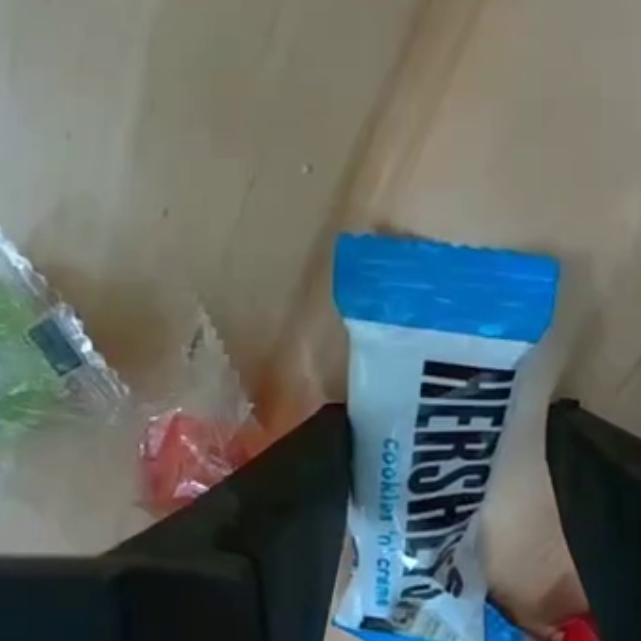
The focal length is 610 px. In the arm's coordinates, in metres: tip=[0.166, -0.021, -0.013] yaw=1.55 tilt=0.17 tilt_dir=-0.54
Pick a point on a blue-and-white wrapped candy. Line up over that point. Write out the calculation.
Blue-and-white wrapped candy: pixel (445, 430)
Where the gripper would land: (452, 429)
Gap right in the image: about -0.001 m
Gap up in the image: about 0.004 m
Image right, in the arm's axes = (cos(yaw), sin(yaw)) = (cos(1.55), sin(1.55)) = (0.021, 1.000)
Image up, in the arm's axes = (-sin(yaw), cos(yaw)) = (-1.000, 0.021)
Move = gap right * image right + gap up * image up = -0.001 * (0.021, 1.000) + 0.004 * (-1.000, 0.021) = (-0.004, -0.001) m
Goal = tip + move = (0.166, -0.021) + (-0.004, -0.001) = (0.162, -0.022) m
Distance to move = sqrt((-0.004)^2 + (-0.001)^2) = 0.004 m
Lined up before the move (within 0.02 m)? 0.004 < 0.02, so yes
